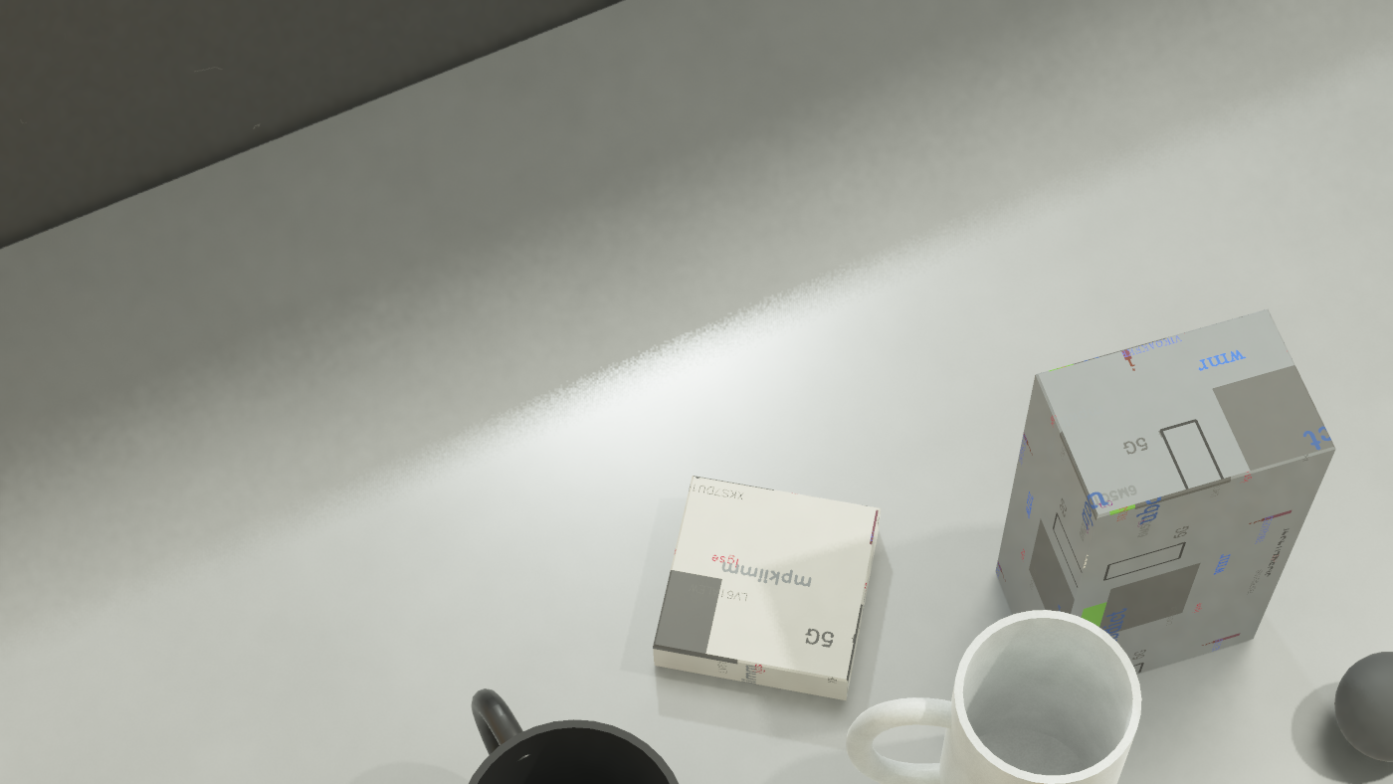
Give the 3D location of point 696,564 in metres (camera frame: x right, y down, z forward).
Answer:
(0.000, 0.070, 1.033)

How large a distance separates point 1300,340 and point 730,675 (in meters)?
0.292

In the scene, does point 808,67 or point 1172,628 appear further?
point 808,67

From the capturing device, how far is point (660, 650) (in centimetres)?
101.9

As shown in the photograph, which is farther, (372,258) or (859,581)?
(372,258)

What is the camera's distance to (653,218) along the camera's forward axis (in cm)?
113.9

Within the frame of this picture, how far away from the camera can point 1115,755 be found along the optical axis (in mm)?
895

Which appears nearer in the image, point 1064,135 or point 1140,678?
point 1140,678

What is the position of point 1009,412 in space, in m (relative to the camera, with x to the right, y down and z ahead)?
(0.133, 0.009, 1.088)

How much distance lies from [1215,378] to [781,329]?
25.4 cm

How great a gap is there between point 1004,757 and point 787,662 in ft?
0.306

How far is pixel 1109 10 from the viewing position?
119.0 centimetres

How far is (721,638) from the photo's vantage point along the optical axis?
1.018 m

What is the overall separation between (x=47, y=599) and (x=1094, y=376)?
1.455 feet

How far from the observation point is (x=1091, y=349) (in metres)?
1.103

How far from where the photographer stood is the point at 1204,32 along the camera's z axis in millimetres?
1183

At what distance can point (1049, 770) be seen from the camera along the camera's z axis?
3.302 feet
